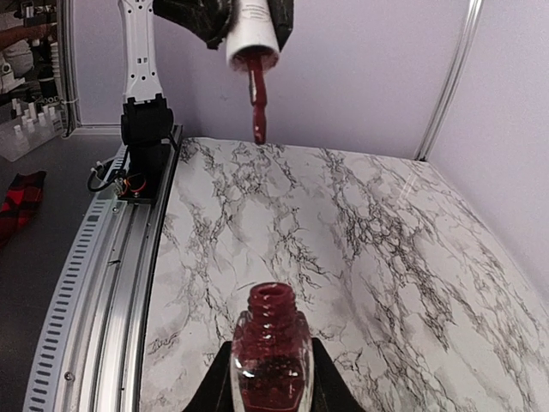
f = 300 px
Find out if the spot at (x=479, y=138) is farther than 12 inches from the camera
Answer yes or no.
yes

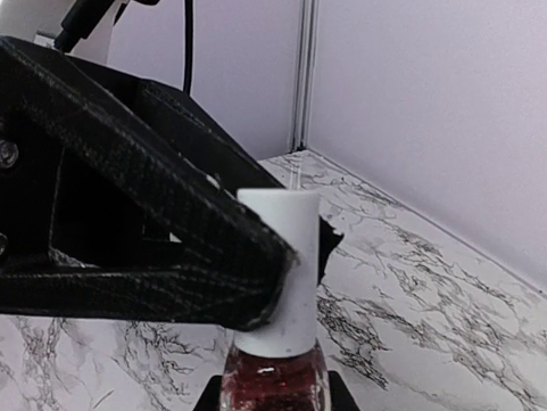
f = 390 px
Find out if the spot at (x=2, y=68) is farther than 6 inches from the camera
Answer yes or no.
no

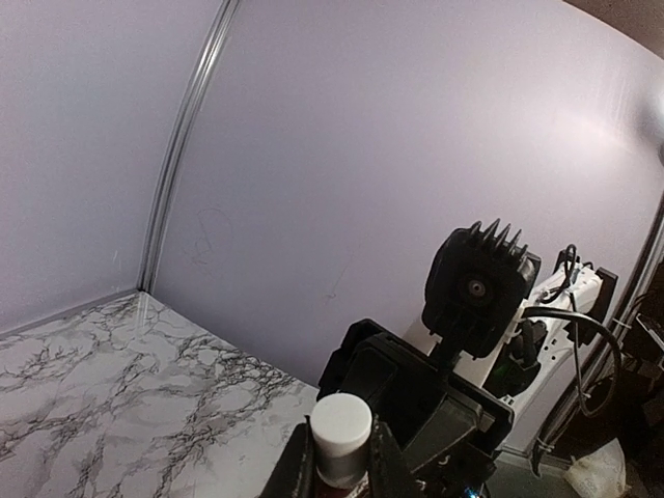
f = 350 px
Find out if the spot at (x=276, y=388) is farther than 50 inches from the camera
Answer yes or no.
no

